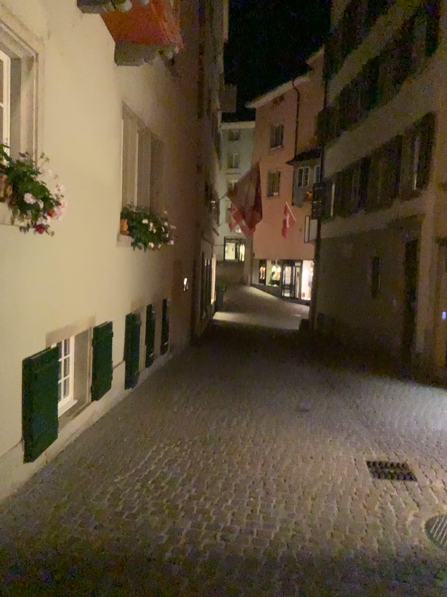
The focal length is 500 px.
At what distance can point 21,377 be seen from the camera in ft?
12.2

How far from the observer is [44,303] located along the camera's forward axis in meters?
4.14

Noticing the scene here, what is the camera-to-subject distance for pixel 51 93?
4.02m

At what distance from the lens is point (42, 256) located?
4.04 metres

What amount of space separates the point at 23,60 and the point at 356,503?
13.9 ft

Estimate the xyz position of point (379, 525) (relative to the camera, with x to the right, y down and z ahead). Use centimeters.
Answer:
(111, 165, 354)

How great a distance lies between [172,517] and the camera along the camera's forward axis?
135 inches

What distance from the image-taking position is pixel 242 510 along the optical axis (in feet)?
11.8

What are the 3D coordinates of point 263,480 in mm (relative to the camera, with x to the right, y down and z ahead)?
(339, 1574, 4172)

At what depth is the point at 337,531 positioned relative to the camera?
11.1 feet

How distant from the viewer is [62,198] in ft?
14.7

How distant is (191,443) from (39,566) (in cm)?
231

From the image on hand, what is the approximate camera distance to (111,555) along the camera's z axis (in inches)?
115

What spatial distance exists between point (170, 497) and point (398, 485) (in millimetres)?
1975

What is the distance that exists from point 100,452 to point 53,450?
1.34 ft

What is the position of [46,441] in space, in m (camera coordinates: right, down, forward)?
(-1.49, 1.26, 4.23)
